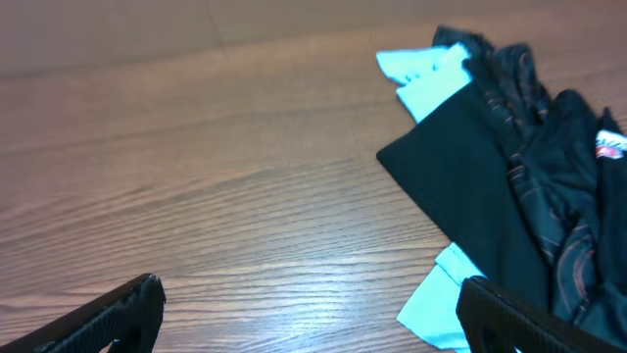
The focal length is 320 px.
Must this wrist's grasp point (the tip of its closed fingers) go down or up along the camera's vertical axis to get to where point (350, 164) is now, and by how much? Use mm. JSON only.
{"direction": "up", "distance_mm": 49}

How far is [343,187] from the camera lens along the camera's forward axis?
385mm

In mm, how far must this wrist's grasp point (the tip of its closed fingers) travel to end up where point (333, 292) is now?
248

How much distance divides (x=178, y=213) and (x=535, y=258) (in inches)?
15.28

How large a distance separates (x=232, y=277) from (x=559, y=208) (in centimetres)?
33.9

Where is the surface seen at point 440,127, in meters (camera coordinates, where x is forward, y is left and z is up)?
(0.397, -0.162, 0.059)

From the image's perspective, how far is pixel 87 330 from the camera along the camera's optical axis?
0.06m

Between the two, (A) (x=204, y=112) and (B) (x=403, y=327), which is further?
(A) (x=204, y=112)

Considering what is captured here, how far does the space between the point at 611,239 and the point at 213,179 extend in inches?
16.23

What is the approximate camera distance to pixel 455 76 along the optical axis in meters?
0.43

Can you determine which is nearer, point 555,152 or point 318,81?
point 555,152

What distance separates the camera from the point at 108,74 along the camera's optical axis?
1.726 feet

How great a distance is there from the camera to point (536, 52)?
1.546ft

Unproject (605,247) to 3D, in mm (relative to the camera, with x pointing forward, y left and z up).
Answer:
(273, -256, -63)

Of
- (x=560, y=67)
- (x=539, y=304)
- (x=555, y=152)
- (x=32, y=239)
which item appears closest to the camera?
(x=539, y=304)

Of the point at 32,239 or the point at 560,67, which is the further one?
the point at 560,67

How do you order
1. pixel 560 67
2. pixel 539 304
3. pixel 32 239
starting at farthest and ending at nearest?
pixel 560 67 → pixel 32 239 → pixel 539 304

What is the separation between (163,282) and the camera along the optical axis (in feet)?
1.13

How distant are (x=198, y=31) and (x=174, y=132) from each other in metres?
0.18

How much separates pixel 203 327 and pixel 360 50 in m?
0.44

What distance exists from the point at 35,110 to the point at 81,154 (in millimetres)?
143

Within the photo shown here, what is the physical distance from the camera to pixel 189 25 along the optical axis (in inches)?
19.54

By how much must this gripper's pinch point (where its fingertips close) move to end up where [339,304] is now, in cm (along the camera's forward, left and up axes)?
(22.5, -2.9, -9.6)

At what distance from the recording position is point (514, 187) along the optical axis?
13.18 inches

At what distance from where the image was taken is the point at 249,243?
1.179 feet

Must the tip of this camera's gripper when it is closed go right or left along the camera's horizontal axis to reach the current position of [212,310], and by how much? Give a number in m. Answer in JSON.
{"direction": "left", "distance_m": 0.102}

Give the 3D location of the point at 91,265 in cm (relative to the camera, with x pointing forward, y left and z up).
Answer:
(36.2, 25.2, -10.4)
